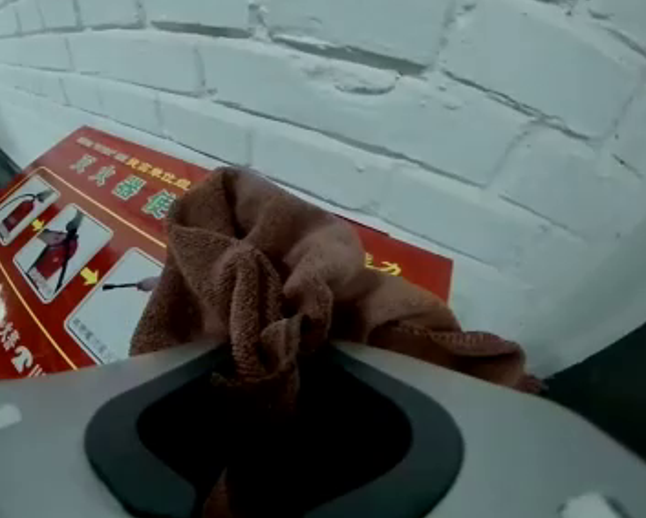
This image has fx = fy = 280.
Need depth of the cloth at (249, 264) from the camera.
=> Roughly 102 millimeters
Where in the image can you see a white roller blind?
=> No white roller blind in view
